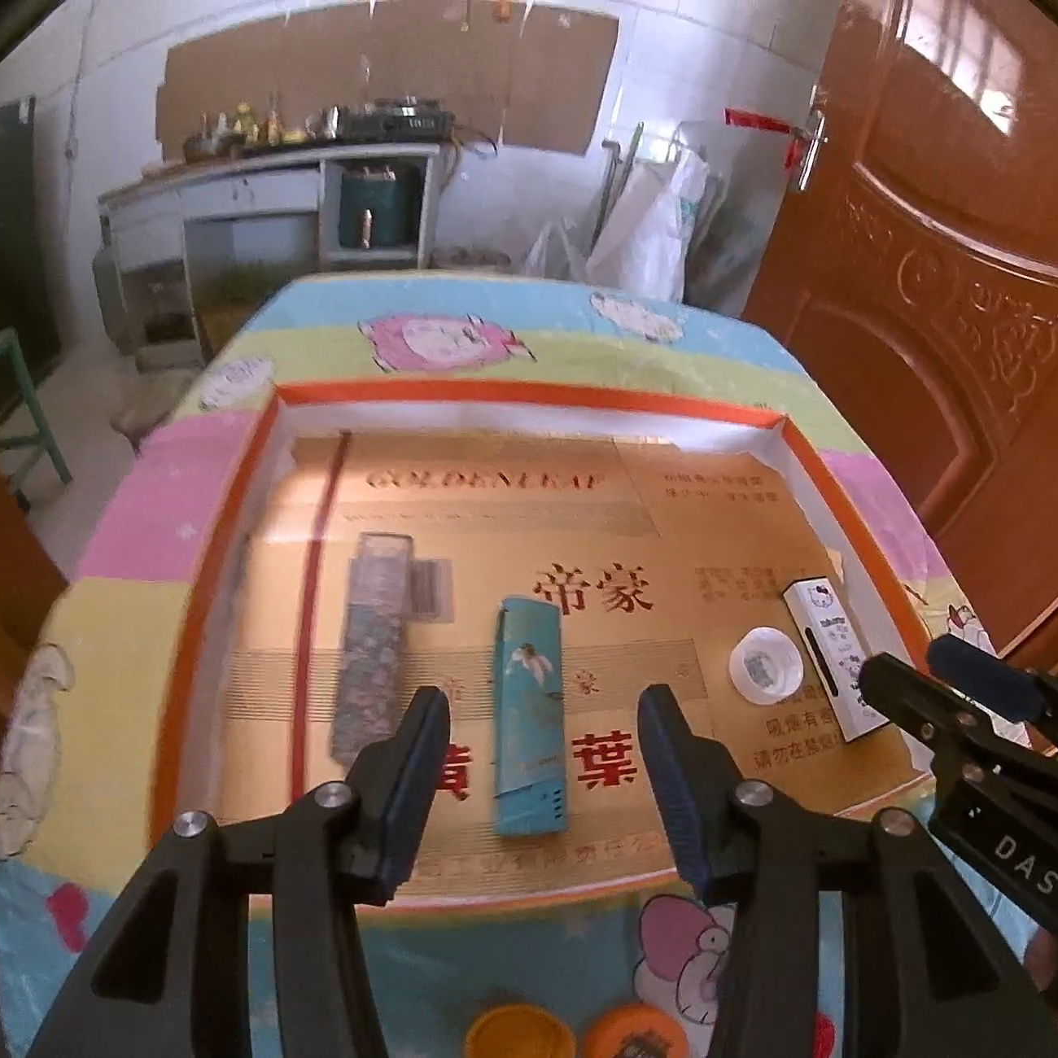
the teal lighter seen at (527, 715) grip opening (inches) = 1
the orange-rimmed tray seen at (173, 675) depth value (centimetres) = 12
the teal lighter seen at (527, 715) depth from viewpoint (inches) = 6
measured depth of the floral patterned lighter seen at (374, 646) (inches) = 6
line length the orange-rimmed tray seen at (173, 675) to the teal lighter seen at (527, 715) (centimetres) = 11
